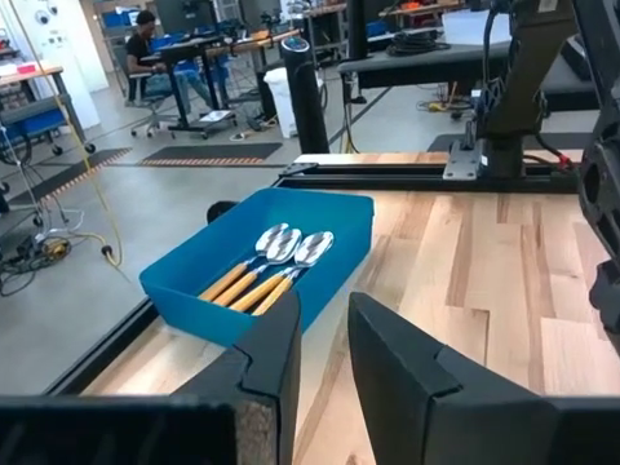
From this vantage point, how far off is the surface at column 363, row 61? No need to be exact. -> 1032 millimetres
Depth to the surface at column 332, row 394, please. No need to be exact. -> 364 millimetres
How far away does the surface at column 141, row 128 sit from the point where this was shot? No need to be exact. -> 5052 millimetres
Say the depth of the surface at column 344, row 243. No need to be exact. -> 477 millimetres
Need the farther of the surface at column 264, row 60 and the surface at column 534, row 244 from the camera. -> the surface at column 264, row 60
